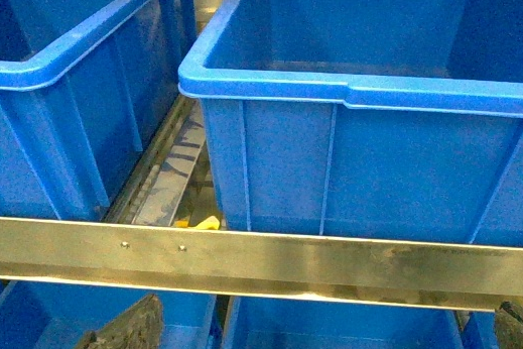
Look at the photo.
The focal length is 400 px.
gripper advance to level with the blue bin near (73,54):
266 mm
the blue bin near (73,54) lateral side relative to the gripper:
left
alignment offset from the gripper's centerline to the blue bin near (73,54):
left by 180 mm; up by 25 mm
